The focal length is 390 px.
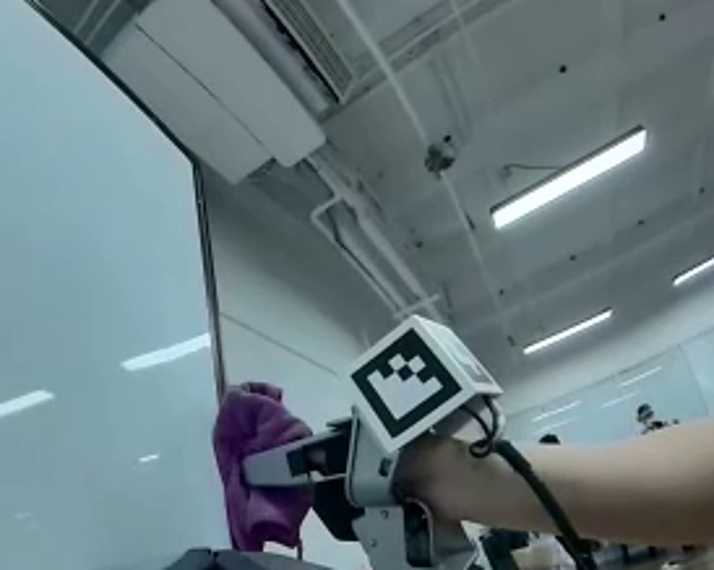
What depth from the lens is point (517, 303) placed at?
5.24 m

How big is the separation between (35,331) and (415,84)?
2.94 m

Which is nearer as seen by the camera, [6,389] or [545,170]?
[6,389]

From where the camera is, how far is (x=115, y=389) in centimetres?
22.4

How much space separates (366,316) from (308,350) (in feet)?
4.79

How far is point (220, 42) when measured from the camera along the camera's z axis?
142.1cm

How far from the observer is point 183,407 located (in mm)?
287

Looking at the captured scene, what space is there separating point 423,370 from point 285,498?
15.0 centimetres

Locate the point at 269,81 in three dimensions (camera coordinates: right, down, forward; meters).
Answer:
(-0.319, -0.874, 1.624)

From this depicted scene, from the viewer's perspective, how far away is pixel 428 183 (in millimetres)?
3533

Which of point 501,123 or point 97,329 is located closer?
point 97,329

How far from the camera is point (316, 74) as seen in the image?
5.648ft

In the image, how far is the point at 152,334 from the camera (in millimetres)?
289

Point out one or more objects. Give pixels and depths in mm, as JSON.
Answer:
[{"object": "cloth", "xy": [261, 514], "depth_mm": 272}]

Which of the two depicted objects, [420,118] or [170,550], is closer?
[170,550]

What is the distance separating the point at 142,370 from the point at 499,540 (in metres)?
2.62

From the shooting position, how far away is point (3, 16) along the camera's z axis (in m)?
0.25

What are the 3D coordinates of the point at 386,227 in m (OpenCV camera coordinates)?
(0.202, -0.380, 2.773)
